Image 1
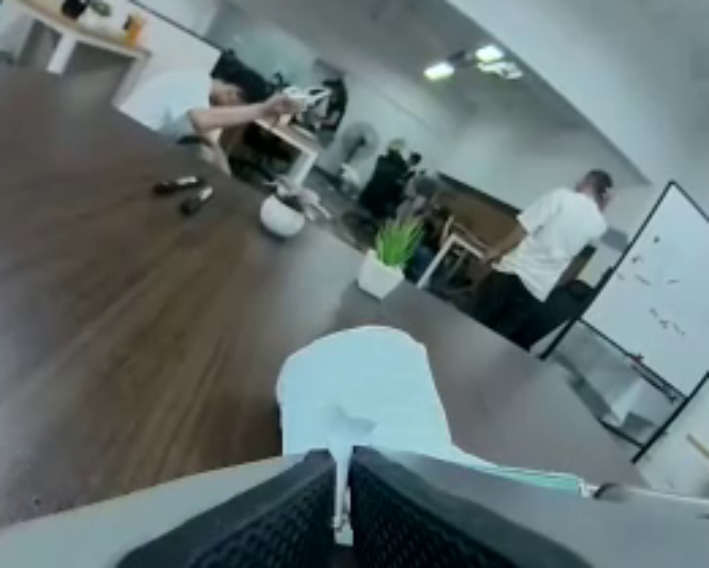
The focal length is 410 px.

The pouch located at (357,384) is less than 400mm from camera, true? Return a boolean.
True
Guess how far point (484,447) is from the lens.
370mm.
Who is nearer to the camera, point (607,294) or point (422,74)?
Point (607,294).
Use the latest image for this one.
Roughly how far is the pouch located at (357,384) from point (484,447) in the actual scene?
231mm.
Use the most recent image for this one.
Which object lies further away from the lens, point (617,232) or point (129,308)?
Point (617,232).
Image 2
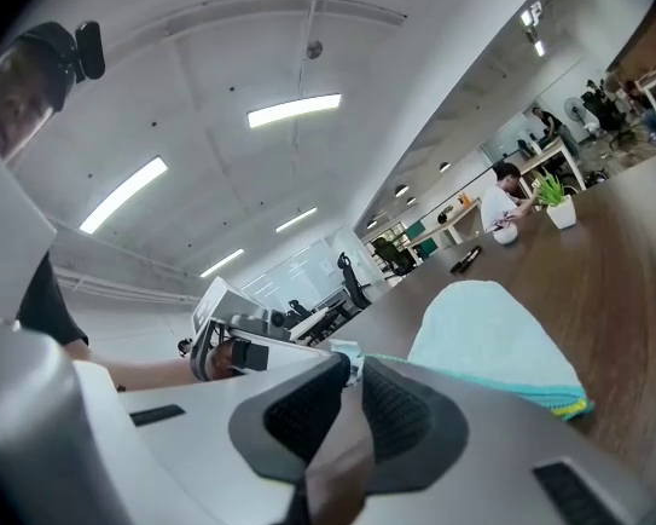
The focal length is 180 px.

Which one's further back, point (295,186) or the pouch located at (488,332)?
Point (295,186).
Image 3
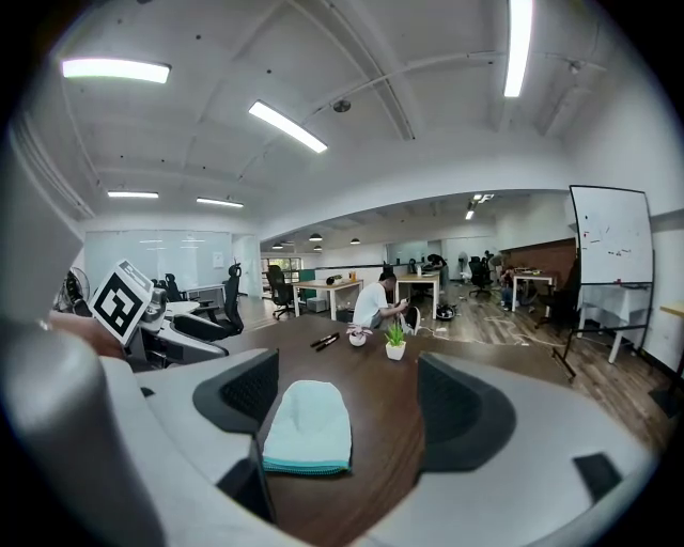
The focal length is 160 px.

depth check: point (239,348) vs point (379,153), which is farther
Point (379,153).
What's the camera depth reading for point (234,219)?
4442mm.
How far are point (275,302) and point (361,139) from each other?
3727mm.
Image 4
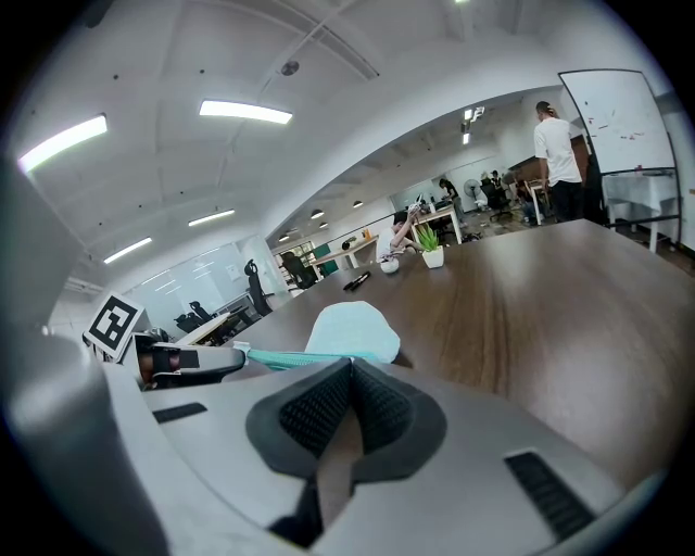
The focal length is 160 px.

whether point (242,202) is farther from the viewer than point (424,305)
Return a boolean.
True
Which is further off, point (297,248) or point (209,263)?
Point (297,248).
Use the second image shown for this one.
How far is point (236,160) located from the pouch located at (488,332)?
3782mm.
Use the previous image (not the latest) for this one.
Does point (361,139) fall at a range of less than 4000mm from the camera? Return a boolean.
True
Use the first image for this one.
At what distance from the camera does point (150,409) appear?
193mm.
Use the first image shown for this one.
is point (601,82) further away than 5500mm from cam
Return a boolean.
False
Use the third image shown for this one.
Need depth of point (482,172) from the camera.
1812mm.
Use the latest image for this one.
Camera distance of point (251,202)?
4702mm.
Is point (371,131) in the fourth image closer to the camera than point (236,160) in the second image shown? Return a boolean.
True
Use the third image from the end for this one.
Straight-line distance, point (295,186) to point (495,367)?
5057mm.
